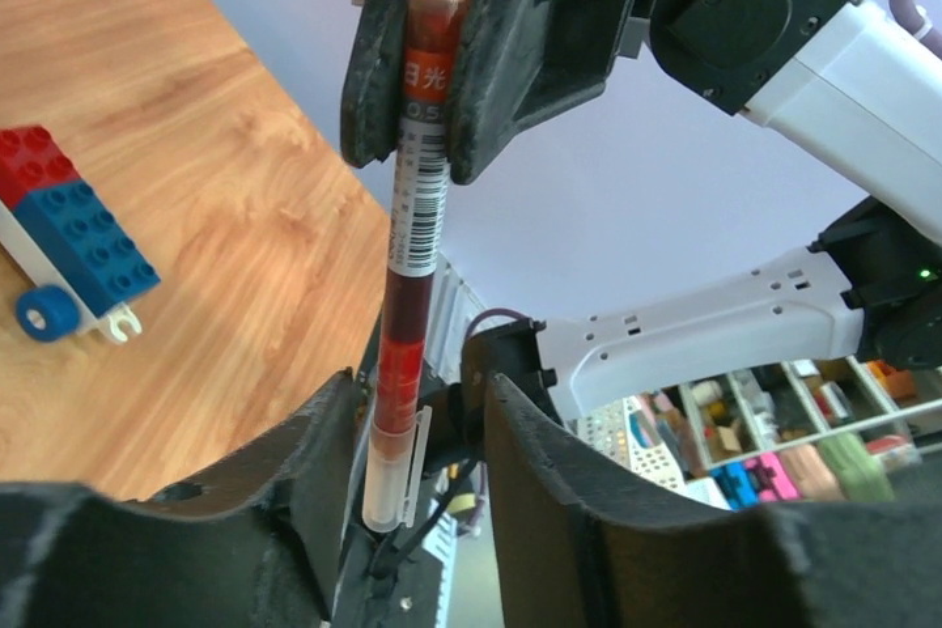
distance gripper fingertips→the blue-and-red block @ (17, 157) in cm? -> 23.8
